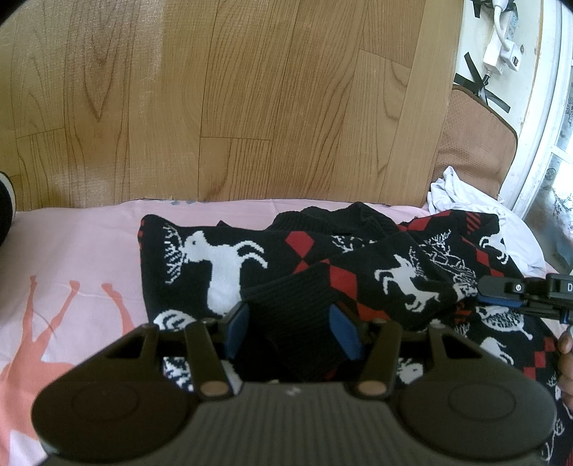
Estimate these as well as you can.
how far away is the spot at column 371, row 127 from the camera in this shot
Tell me briefly.
Around 32.9cm.
Please report the distance between the lens and the spot at column 273, row 424. Tell me briefly.
About 4.6cm.
Which is nearer to the camera, would you say: the spot at column 162, row 253 or the spot at column 309, row 19? Answer in a sentence.
The spot at column 162, row 253 is the nearer one.
Say the depth of the spot at column 401, row 154. Tell me briefly.
About 36.4cm from the camera.
